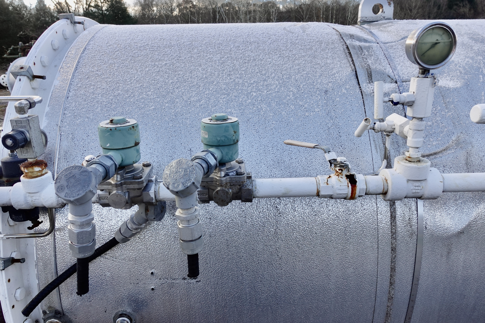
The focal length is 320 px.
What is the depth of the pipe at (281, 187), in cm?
56.5
